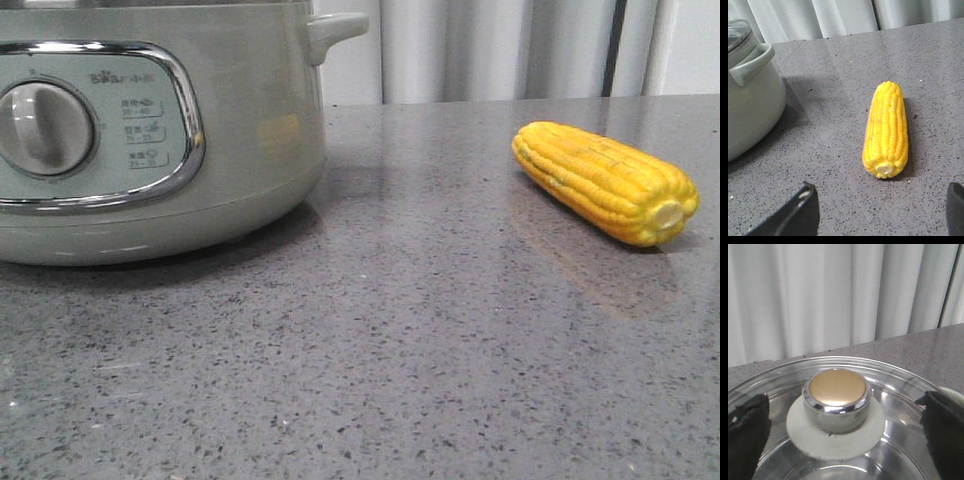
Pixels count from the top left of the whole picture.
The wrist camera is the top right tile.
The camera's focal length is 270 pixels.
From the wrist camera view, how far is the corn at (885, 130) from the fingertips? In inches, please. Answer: 7.4in
